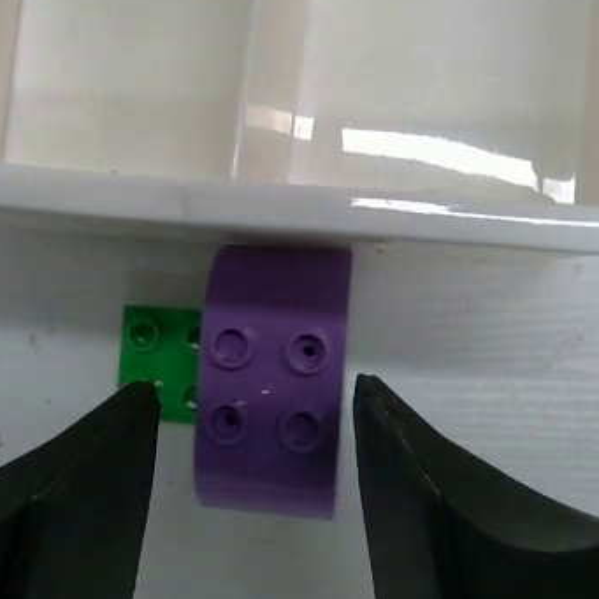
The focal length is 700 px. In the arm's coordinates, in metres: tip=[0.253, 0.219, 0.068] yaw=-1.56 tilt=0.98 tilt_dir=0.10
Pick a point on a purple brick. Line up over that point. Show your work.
Purple brick: at (273, 315)
Spot straight below the gripper: (254, 393)
Error right in the picture ≈ 0.005 m
Error up in the picture ≈ 0.017 m
Picture right, in the arm's axes = (cos(yaw), sin(yaw)) = (cos(-1.56), sin(-1.56)) = (0.011, -1.000)
Picture up, in the arm's axes = (-sin(yaw), cos(yaw)) = (1.000, 0.011)
Move = error right × picture right + error up × picture up = 0.005 × (0.011, -1.000) + 0.017 × (1.000, 0.011) = (0.017, -0.005) m
Target = tip + move = (0.253, 0.219) + (0.017, -0.005) = (0.270, 0.214) m
Length of the move = √(0.017² + (-0.005)²) = 0.018 m
Lined up before moving (within 0.02 m)? 0.018 < 0.02, so yes
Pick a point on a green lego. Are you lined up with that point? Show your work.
Green lego: at (160, 334)
Spot straight below the gripper: (254, 393)
Error right in the picture ≈ -0.033 m
Error up in the picture ≈ 0.015 m
Picture right, in the arm's axes = (cos(yaw), sin(yaw)) = (cos(-1.56), sin(-1.56)) = (0.011, -1.000)
Picture up, in the arm's axes = (-sin(yaw), cos(yaw)) = (1.000, 0.011)
Move = error right × picture right + error up × picture up = -0.033 × (0.011, -1.000) + 0.015 × (1.000, 0.011) = (0.015, 0.033) m
Target = tip + move = (0.253, 0.219) + (0.015, 0.033) = (0.268, 0.252) m
Length of the move = √(0.015² + 0.033²) = 0.036 m
Lined up (within 0.02 m)? 0.036 ≥ 0.02, so no
